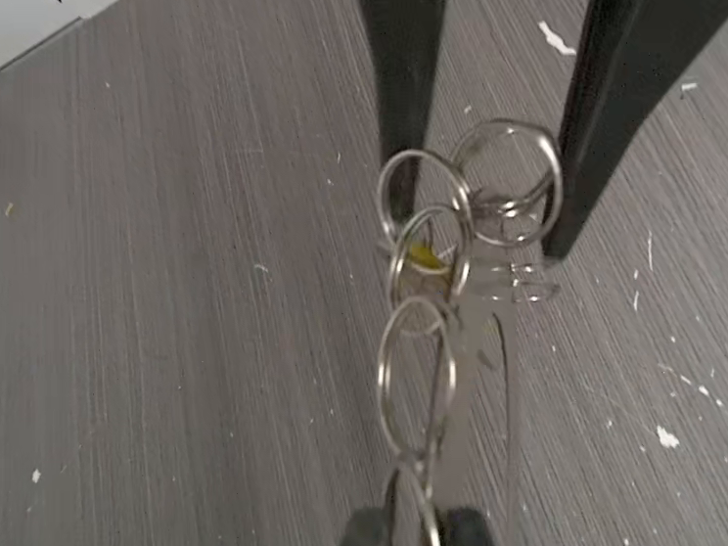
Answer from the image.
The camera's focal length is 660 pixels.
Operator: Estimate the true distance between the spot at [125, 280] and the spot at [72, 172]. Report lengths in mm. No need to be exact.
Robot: around 131 millimeters
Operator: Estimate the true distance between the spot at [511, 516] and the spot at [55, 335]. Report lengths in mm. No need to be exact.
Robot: around 374 millimeters
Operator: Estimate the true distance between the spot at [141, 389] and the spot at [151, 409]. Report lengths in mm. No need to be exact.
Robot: around 17 millimeters
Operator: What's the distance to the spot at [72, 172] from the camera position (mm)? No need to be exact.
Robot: around 587 millimeters
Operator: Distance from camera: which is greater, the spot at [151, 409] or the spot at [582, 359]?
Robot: the spot at [151, 409]
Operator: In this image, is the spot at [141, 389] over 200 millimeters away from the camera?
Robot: yes
